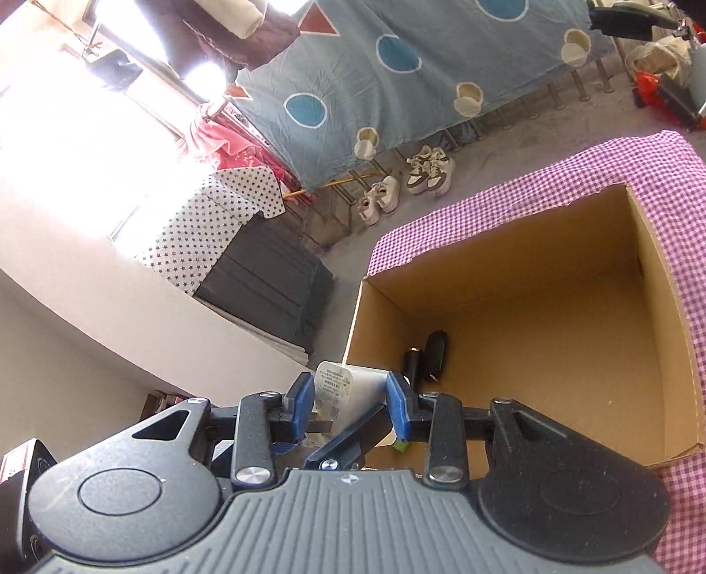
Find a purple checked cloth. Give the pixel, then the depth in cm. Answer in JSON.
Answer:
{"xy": [486, 199], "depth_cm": 45.3}

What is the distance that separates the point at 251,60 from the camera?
2.568 feet

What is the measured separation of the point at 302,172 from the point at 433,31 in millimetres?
995

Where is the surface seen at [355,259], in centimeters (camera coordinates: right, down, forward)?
(1.9, -19.7, 150.0)

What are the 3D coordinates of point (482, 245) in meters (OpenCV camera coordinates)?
(0.120, -0.053, 0.285)

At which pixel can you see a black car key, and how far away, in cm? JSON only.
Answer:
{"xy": [435, 353], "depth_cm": 36.1}

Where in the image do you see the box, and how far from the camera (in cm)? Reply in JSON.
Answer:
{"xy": [530, 265], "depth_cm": 28.6}

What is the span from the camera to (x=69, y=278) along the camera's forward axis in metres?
0.65

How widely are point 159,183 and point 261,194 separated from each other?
0.75 m

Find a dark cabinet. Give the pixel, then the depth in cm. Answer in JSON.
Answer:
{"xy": [265, 283], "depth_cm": 121.6}

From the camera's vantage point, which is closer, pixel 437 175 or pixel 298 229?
pixel 437 175

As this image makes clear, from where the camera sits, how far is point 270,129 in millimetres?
1468

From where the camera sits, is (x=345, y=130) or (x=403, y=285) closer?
(x=403, y=285)

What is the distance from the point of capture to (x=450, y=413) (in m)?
0.08

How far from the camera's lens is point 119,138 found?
1.39 metres

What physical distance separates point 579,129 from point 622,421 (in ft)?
4.05

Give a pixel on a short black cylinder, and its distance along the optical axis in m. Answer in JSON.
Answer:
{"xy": [413, 360], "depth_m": 0.370}

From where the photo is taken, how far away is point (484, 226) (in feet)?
1.40

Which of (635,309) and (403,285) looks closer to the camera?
(635,309)

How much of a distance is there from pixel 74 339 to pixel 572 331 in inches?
52.41

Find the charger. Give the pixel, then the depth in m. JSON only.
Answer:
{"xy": [336, 389], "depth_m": 0.131}

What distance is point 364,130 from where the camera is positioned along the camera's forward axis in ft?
4.53

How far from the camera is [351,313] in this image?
1294 millimetres
